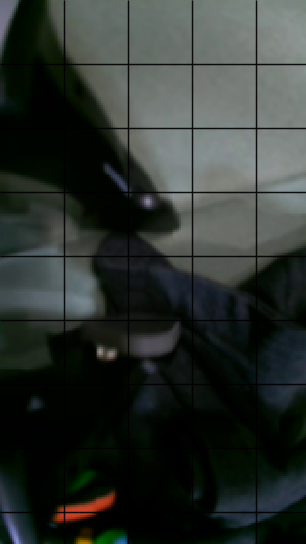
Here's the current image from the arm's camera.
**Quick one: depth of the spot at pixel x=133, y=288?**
3.9 inches

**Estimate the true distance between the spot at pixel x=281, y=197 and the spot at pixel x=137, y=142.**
2.8 inches

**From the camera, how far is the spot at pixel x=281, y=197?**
4.2 inches

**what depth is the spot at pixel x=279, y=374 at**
3.8 inches

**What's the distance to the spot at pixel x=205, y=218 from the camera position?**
4.4 inches

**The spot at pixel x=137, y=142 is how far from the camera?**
4.0 inches

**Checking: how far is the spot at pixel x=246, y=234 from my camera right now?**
4.4 inches

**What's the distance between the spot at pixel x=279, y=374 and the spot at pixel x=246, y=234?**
2.5 inches

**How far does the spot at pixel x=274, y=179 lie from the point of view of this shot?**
4.1 inches

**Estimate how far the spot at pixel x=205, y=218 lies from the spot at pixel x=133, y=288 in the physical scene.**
1.9 inches

